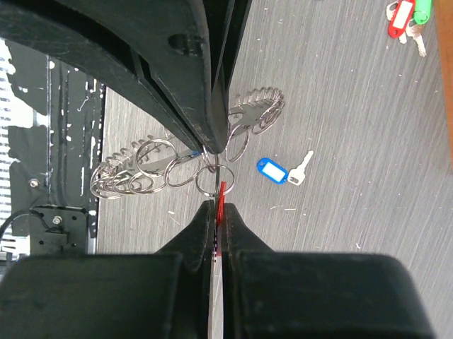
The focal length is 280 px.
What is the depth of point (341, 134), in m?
0.39
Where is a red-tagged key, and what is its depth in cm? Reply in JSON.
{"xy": [401, 18], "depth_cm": 34.8}
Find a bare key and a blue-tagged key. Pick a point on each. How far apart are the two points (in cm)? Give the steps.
Bare key: pixel (296, 176), depth ≈ 39.3 cm
Blue-tagged key: pixel (270, 169), depth ≈ 38.3 cm
Gap in the image plane ≈ 4.0 cm
Depth gap = 39.3 − 38.3 = 1.0 cm
Distance = √(gap in the image plane² + depth gap²) = √(4.0² + 1.0²) = 4.1 cm
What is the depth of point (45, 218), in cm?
36.1
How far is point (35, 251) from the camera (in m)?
0.37
